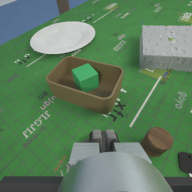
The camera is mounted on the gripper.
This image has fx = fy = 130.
> What translation, sideways and vertical only, points the jaws at the book located at (179, 48)? Answer in metres. Number only. Use signs: + is right and down.
[0.177, -0.117]
> Does the direction the gripper faces take it within 0.04 m of the cube located at (85, 78)? Write 1 for yes and 0 for no.
0
> Which is nearer to the fingers' tips: the key located at (190, 164) or the cylinder located at (157, 141)?
cylinder
> With depth held fixed, what translation aligns the gripper with the tray located at (82, 98)? Answer in metres. Number only. Use signs: + is right and down.
[-0.027, -0.023]
> From this vantage point, how far off is the plate located at (62, 37)? Answer in metres. Number only.
0.416
> Tell me the up/down offset of the plate located at (62, 37) relative to the end effector's line of sight in the wrist image. Answer in metres. Number only. Count down as positive.
-0.175
> Project the fingertip-to-cube located at (85, 78) vector onto the approach axis: how long is it? Answer in metres. Number only.
0.114
> Is the tool tip left of the plate located at (62, 37)? Write 1 for yes and 0 for no.
0
